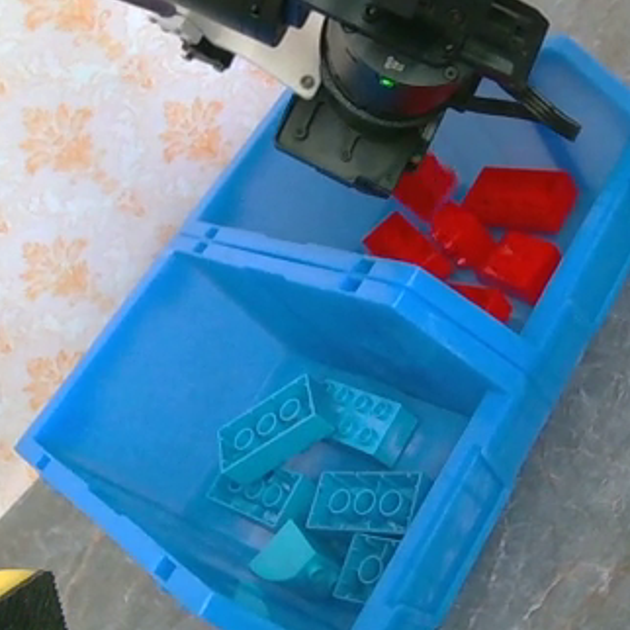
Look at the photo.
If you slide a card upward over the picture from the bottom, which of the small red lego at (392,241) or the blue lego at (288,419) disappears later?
The small red lego
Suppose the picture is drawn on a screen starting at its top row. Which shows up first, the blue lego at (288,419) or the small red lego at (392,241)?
The small red lego
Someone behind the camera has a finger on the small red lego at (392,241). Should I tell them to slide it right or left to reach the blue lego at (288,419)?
Left
